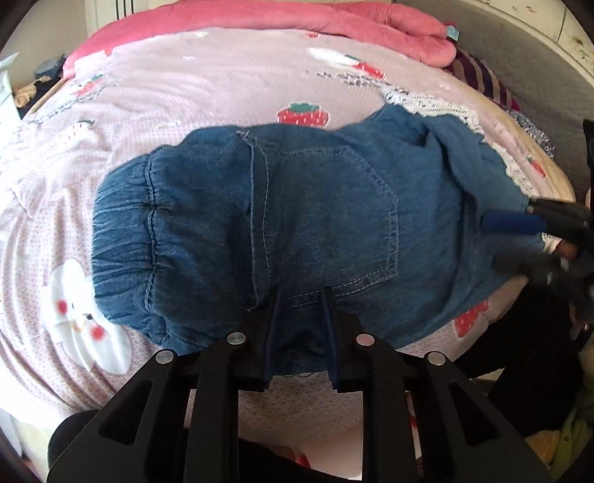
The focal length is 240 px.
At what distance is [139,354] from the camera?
0.10m

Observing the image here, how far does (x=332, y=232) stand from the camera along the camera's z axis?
131 millimetres

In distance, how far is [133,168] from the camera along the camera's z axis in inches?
3.81

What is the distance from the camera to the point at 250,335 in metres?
0.08

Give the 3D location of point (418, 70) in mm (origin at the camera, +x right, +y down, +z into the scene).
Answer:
(334, -471, 453)

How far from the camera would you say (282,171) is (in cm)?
13.2

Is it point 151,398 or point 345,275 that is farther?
point 345,275

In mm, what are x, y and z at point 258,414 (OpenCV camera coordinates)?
(-22, 98, 105)

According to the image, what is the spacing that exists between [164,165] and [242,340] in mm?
88

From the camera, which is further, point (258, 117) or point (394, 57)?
point (394, 57)

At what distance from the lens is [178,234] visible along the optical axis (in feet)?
0.30

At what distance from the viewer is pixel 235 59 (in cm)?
30.7

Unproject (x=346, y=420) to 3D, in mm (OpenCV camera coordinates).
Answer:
(31, 114, 115)

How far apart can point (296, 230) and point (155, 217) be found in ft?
0.23

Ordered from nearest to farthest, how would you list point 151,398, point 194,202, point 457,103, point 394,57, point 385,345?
point 151,398 → point 385,345 → point 194,202 → point 457,103 → point 394,57

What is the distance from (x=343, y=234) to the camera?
5.21 inches

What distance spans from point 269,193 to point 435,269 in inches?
4.72

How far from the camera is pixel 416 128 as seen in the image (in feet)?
0.65

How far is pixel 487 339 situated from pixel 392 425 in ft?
0.62

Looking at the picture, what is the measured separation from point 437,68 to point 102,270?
121.9 cm

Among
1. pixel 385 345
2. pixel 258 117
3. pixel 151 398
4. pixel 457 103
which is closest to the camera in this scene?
pixel 151 398

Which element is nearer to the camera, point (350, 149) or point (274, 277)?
point (274, 277)

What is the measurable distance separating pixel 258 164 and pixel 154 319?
0.09 m
